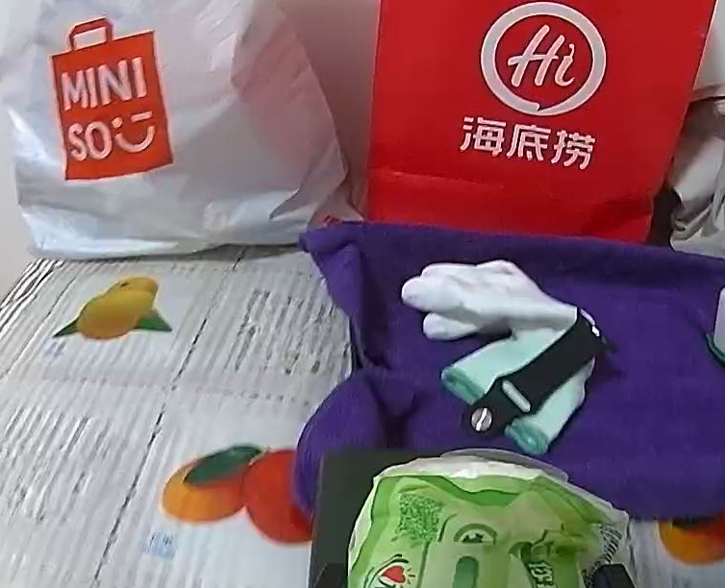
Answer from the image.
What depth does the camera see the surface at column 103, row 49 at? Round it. 0.31 m
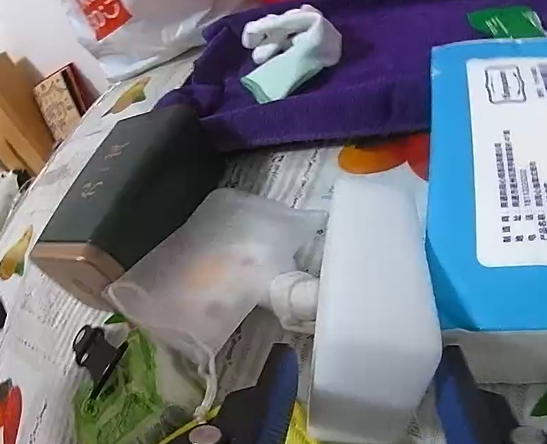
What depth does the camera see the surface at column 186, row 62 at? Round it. 0.49 m
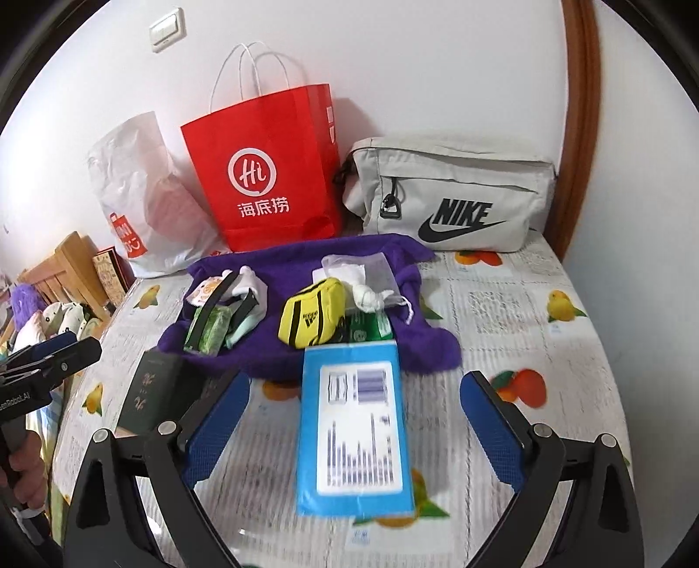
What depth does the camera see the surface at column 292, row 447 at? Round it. 0.24 m
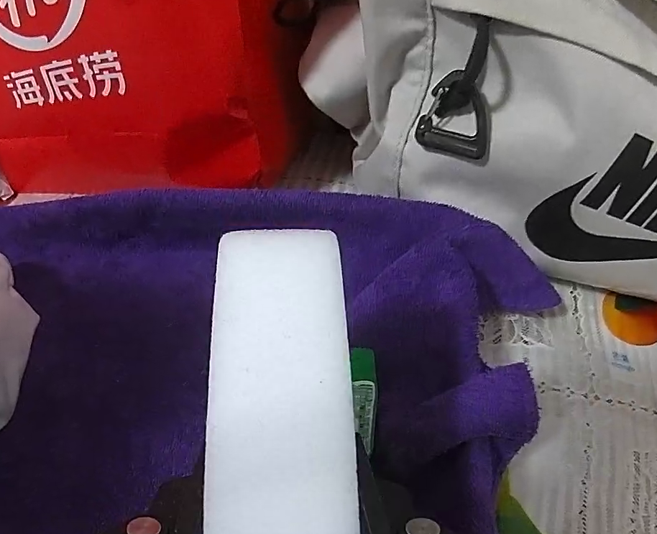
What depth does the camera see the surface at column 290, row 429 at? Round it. 0.08 m
